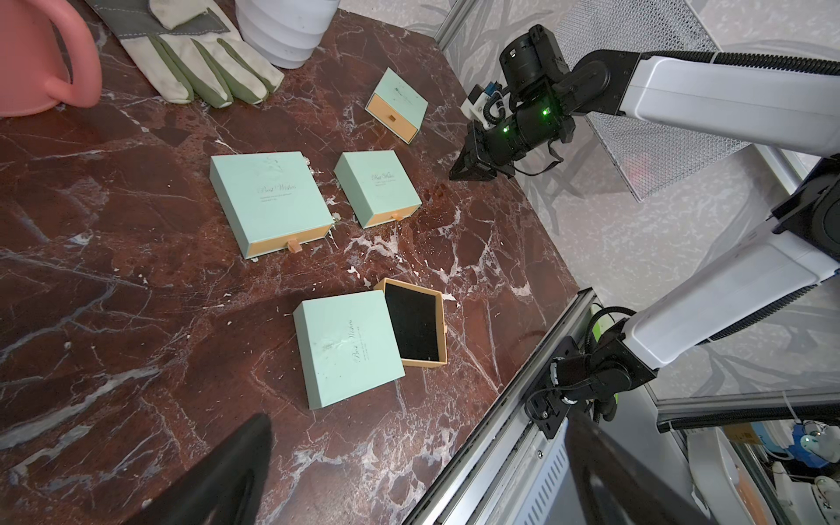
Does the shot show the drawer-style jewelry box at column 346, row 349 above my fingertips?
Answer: yes
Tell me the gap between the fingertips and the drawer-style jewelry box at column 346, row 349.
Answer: 0.207 meters
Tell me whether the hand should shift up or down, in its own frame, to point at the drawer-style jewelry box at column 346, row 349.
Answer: down
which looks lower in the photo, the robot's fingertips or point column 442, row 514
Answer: point column 442, row 514
